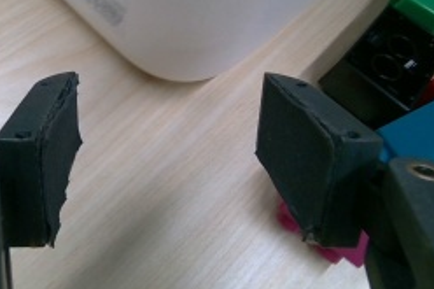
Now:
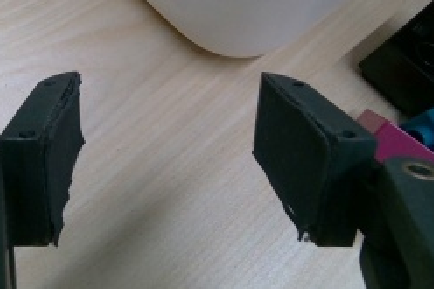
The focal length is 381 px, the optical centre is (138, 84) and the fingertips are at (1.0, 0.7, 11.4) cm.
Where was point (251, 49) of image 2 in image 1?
[199, 73]
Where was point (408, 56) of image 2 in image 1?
[363, 72]
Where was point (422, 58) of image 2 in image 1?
[378, 72]
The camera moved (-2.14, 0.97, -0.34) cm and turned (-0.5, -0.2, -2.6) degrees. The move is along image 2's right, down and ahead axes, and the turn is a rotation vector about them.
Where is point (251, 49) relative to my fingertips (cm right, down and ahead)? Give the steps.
Match in image 1: (199, 73)
Lens distortion: small
With the camera's turn undone = (199, 73) rotated by (0.5, 0.2, 2.6) degrees = (201, 72)
Disparity in x = 201 - 251 = -50 px
Pixels from centre = 201 - 138 = 63 px
Depth = (focal length × move right - pixels from centre × move ahead) / disparity = (381 × (-2.14) - 63 × (-0.34)) / (-50) = (-815.34 - (-21.42)) / (-50) = -793.92 / (-50) = 15.9 cm
Right of the camera = (x - centre x) × depth / focal length = (251 - 138) × 15.9 / 381 = 4.7 cm
Down from the camera = (y - centre y) × depth / focal length = (49 - 84) × 15.9 / 381 = -1.5 cm
Offset = (right, down, depth) - fingertips = (4.7, -1.5, 15.9) - (1.0, 0.7, 11.4) = (3.7, -2.2, 4.5) cm
Between the fingers? no
